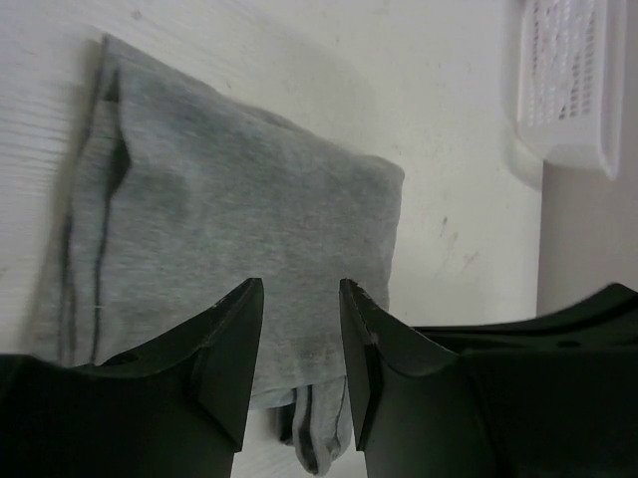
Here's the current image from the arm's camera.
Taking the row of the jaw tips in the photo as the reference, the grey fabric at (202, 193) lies above it.
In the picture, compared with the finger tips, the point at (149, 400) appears lower.
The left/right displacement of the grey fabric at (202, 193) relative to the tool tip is 52 mm left.
